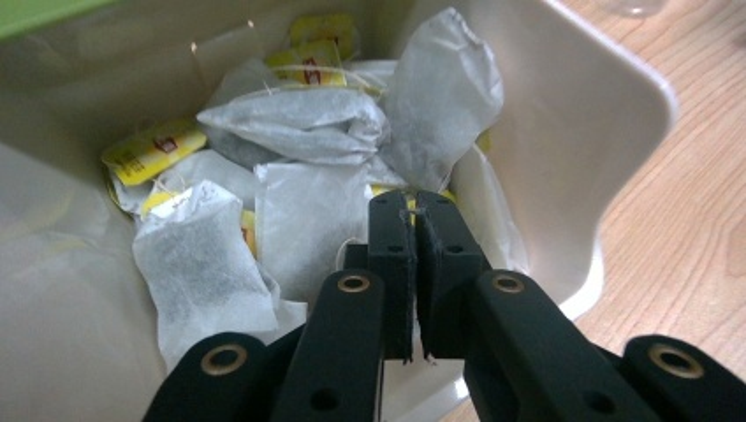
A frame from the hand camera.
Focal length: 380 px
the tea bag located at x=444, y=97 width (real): 35mm.
